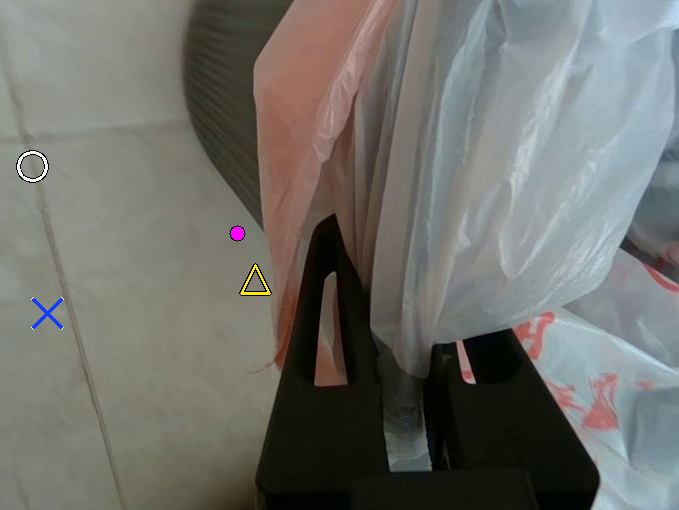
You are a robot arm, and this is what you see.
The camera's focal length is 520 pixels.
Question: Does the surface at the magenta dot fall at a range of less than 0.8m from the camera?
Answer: yes

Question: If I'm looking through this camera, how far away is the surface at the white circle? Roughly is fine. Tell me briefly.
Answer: About 0.33m.

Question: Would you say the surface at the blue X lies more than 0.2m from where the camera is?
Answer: yes

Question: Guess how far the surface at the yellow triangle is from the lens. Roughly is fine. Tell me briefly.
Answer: It's about 0.43m away.

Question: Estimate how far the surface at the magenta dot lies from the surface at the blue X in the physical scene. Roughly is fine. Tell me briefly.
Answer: Close to 0.14m.

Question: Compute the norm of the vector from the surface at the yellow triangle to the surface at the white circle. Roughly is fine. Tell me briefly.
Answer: The distance is about 0.18m.

